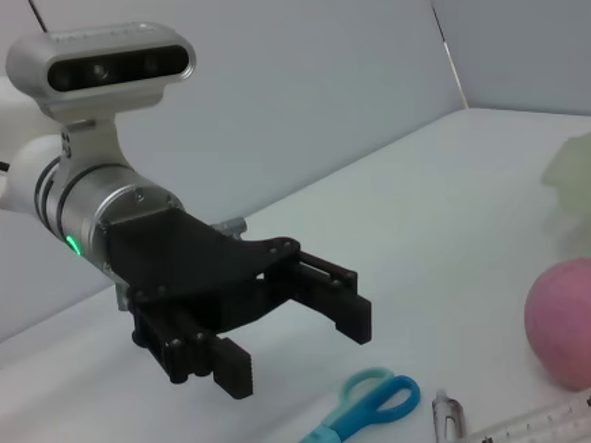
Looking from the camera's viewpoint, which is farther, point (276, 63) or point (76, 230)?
point (276, 63)

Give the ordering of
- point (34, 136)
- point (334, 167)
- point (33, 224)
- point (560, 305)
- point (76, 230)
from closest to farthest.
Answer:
point (560, 305) < point (76, 230) < point (34, 136) < point (33, 224) < point (334, 167)

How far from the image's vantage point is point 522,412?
1.339 feet

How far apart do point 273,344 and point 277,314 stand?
4.7cm

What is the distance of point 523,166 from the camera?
71.9 centimetres

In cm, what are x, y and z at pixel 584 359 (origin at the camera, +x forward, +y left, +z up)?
(38.5, -13.6, -6.5)

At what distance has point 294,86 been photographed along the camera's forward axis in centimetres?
90.8

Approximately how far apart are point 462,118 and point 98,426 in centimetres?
55.1

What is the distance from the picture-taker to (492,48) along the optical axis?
0.875 m

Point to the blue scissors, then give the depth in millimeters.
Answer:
(325,440), 439 millimeters

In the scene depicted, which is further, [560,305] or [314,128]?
[314,128]

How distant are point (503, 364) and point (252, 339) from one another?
8.49 inches

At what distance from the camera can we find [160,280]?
1.281 ft

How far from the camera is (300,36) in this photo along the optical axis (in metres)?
0.900

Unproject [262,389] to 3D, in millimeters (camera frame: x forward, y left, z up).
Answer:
(533, 21, -109)

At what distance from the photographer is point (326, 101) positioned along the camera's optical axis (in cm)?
92.5

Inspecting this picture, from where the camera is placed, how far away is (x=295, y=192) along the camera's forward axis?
93.1cm

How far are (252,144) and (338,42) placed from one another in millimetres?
151
